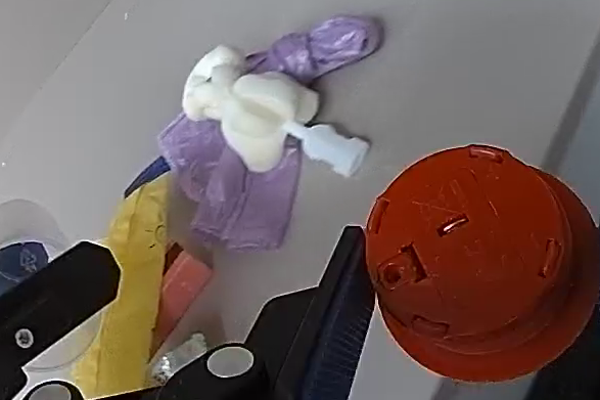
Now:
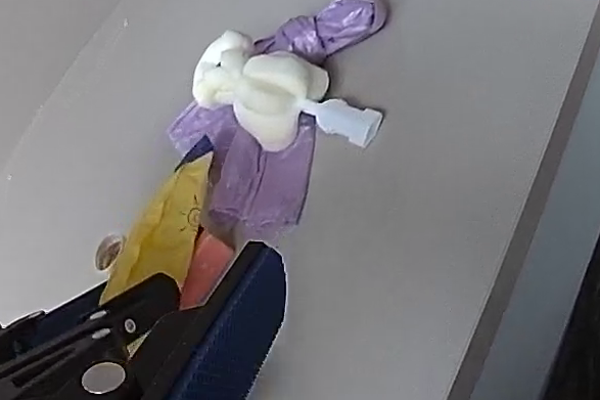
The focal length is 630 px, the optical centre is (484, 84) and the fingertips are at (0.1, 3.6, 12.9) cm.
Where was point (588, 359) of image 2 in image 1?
[560, 393]
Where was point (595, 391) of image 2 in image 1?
out of view
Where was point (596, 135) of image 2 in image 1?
[586, 169]
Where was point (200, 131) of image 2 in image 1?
[190, 141]
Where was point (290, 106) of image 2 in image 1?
[277, 129]
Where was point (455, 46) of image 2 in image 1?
[446, 76]
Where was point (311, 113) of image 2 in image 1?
[298, 136]
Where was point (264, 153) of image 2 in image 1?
[249, 174]
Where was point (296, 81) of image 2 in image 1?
[285, 103]
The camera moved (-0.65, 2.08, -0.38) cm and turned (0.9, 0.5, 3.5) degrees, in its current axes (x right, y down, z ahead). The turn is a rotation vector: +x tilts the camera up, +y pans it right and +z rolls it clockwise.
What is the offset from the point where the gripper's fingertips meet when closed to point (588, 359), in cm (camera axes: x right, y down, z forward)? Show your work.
Same point in image 1: (560, 393)
Lens distortion: too large to triangulate
Depth ≈ 27.4 cm
Right of the camera ≈ 4.9 cm
Down from the camera ≈ 13.0 cm
Offset = (right, down, depth) − fingertips = (4.9, 13.0, 27.4) − (0.1, 3.6, 12.9) = (4.8, 9.4, 14.5) cm
Between the fingers? no
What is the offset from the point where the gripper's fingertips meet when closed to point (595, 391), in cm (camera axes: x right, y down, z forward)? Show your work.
Same point in image 1: out of view, so can't triangulate
Depth ≈ 26.9 cm
Right of the camera ≈ 5.2 cm
Down from the camera ≈ 14.5 cm
Offset = (right, down, depth) − fingertips = (5.2, 14.5, 26.9) − (0.1, 3.6, 12.9) = (5.1, 10.9, 14.0) cm
Between the fingers? no
